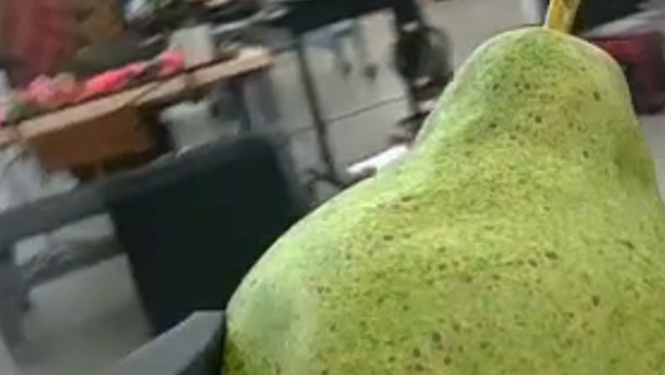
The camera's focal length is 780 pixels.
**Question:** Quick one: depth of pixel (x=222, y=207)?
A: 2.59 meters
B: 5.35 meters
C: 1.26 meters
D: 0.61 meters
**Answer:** A

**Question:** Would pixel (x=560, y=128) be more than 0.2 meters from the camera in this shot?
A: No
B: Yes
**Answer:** A

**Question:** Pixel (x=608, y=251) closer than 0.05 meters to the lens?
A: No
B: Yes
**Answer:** A

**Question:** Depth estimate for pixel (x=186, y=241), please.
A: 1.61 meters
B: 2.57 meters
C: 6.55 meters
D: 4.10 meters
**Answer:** B

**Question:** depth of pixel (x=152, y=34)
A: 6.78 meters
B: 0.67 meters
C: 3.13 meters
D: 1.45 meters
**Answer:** C

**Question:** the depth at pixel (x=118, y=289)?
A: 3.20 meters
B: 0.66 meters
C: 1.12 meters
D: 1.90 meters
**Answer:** A

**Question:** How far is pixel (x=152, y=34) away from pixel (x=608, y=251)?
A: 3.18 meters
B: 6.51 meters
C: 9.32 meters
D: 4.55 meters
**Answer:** A

